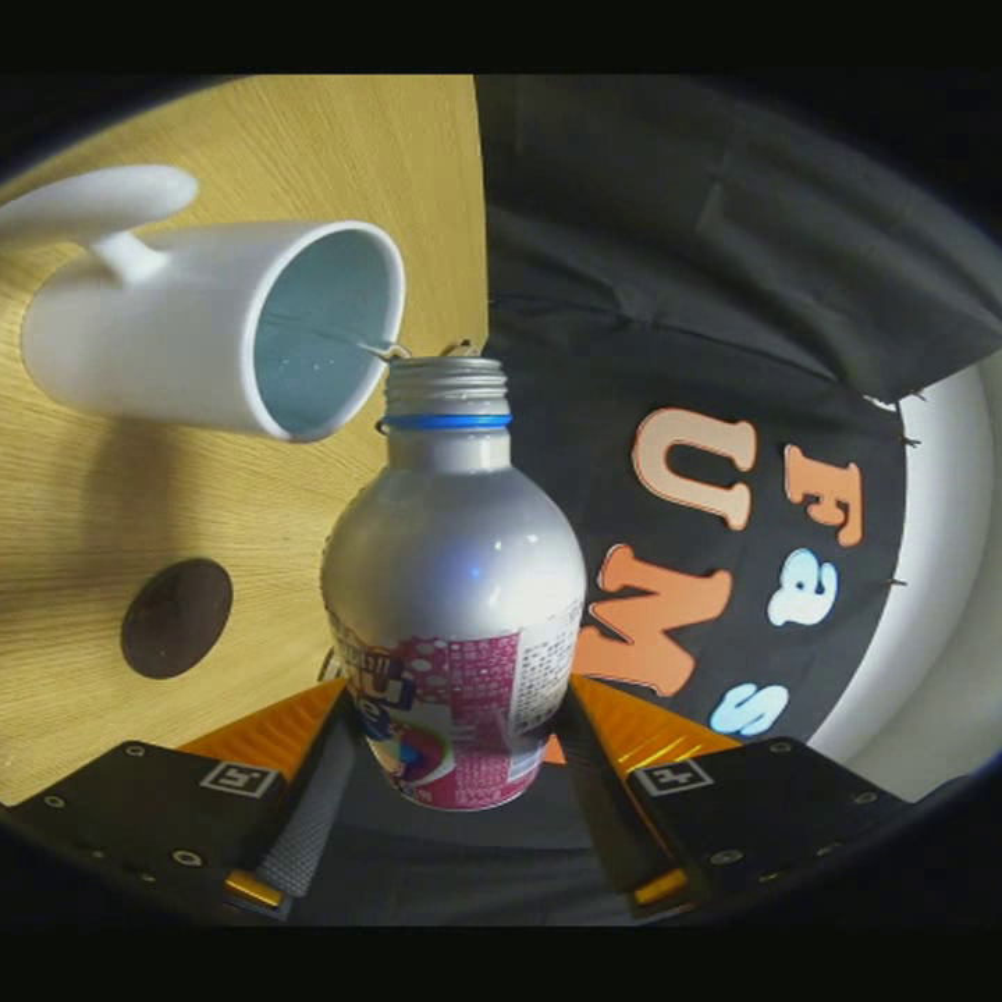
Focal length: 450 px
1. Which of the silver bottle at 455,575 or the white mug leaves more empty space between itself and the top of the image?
The silver bottle.
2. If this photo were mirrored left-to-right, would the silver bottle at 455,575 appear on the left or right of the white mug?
Left.
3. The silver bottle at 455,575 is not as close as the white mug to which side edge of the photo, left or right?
Left.
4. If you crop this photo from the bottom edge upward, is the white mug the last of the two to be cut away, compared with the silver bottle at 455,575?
Yes.
